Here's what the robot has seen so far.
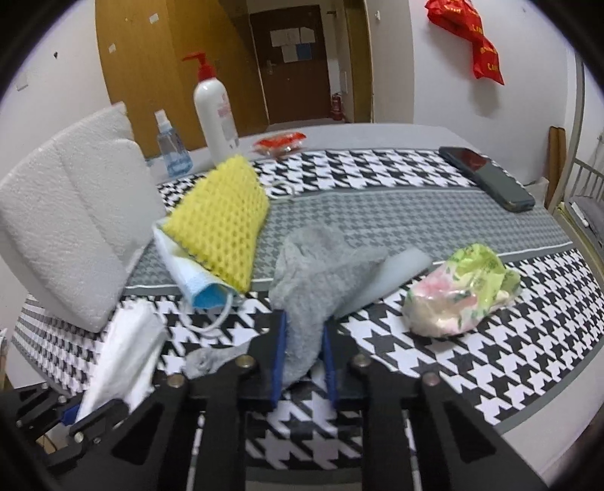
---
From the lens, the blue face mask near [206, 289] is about 12.8 cm away.
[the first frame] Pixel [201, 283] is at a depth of 12.2 cm.
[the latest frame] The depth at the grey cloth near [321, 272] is 12.7 cm.
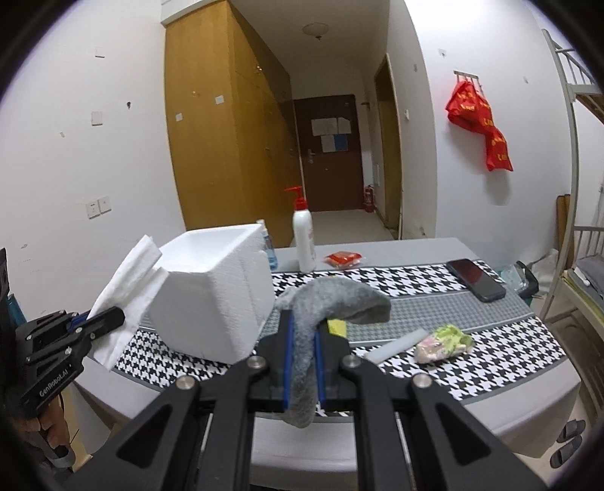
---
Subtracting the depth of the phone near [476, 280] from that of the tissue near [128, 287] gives -22.9 cm.
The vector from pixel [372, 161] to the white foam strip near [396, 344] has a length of 385.2 cm.
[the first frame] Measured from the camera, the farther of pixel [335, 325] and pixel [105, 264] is pixel [105, 264].
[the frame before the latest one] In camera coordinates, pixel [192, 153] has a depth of 43.8 cm.
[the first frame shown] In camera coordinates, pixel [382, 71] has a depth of 119.1 cm.
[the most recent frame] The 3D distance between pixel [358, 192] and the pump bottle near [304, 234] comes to 365.4 cm.
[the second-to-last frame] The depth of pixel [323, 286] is 12.4 cm.
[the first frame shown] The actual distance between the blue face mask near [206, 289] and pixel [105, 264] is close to 12.8 cm.
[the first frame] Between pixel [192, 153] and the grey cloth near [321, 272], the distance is 46.7 cm.
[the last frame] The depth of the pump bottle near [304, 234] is 51.3 cm.
